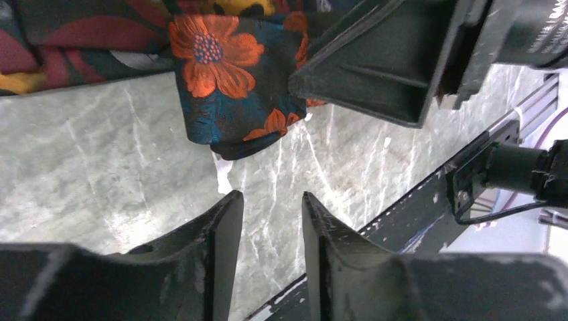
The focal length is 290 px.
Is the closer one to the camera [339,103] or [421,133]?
[339,103]

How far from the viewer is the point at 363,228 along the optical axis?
302 mm

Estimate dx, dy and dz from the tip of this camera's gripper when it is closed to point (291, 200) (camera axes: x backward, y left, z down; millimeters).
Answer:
(-94, -13, 15)

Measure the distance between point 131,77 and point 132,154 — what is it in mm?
44

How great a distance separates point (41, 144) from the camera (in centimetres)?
14.7

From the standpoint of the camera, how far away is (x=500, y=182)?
1.287 ft

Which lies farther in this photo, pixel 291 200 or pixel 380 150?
pixel 380 150

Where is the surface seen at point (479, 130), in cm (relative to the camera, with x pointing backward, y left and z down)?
(-40.6, -27.9, -4.5)

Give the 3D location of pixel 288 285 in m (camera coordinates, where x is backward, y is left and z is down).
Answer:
(-0.257, -0.005, 0.110)

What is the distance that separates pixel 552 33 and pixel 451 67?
0.134 feet

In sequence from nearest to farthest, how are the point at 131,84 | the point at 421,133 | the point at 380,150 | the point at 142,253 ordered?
the point at 142,253
the point at 131,84
the point at 380,150
the point at 421,133

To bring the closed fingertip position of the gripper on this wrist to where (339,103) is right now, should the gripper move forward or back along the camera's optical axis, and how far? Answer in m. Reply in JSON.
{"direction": "forward", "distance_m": 0.021}

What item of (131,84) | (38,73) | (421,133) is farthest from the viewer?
(421,133)

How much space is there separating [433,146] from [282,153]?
216 millimetres

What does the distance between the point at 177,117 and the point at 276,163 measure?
82mm

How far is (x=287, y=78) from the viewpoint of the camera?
167mm

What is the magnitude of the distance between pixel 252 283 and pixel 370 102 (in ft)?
0.55

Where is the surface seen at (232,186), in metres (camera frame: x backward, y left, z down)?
(-0.210, 0.037, 0.018)

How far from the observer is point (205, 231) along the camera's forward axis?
9.0cm

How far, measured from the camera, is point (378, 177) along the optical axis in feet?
0.98

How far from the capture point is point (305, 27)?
8.24 inches

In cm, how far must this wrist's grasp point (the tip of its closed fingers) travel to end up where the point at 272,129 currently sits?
3.7

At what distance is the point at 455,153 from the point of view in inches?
15.07

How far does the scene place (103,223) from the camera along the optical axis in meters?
0.17

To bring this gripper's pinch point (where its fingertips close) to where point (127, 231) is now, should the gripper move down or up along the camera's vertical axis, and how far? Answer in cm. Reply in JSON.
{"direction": "down", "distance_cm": 2.5}

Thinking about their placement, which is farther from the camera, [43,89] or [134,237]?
[134,237]

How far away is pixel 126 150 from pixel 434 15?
17.7 cm
